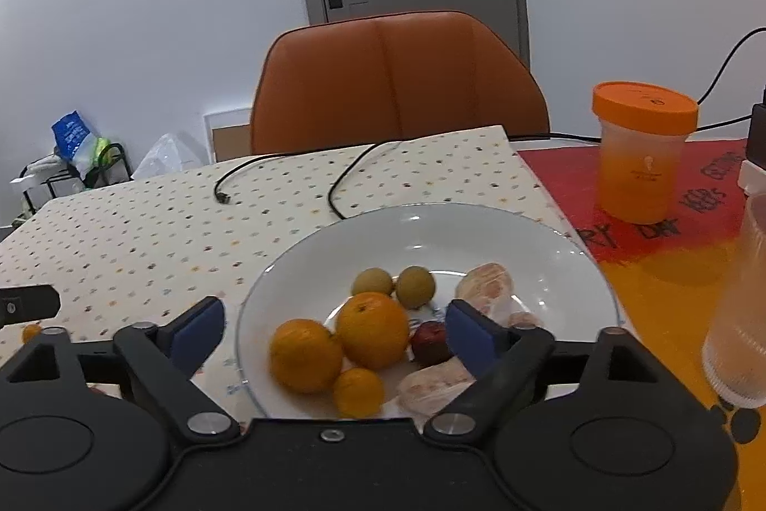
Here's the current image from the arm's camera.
Input: Suppose the image is mirrored so that its top and bottom trade places. Is the white round ceramic plate near <560, 284> then on the right or left side?
Output: right
Input: Which side edge of the image, right or left, would the white round ceramic plate near <560, 284> reach first if pushed sideways along the shortest route out?
Output: right
